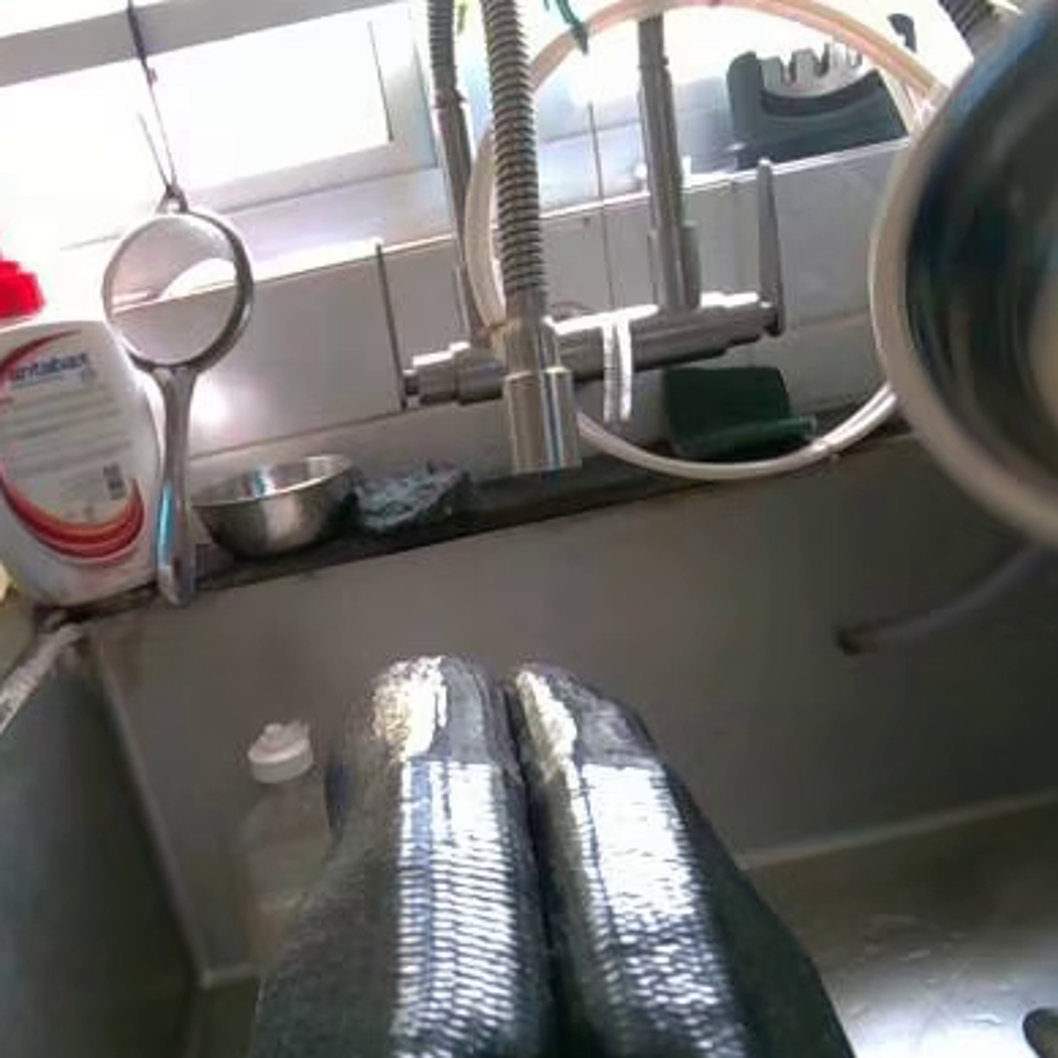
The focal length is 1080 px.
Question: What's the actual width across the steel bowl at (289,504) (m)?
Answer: 0.07 m.

